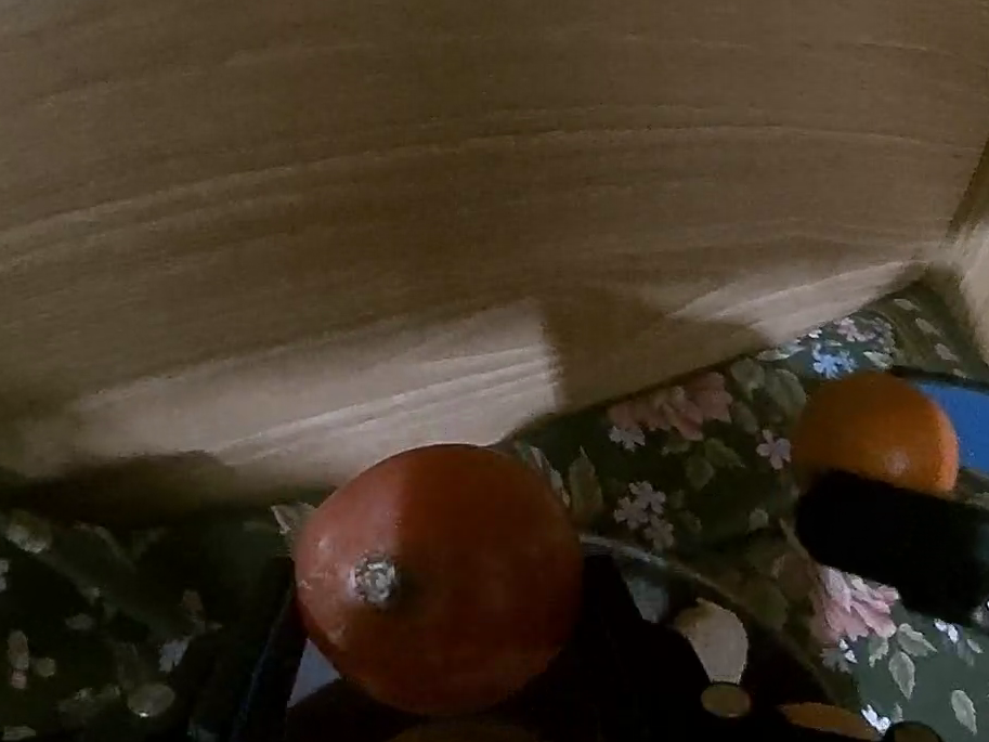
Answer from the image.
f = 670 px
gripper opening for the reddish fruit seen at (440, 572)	46 mm
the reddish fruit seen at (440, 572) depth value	98 mm
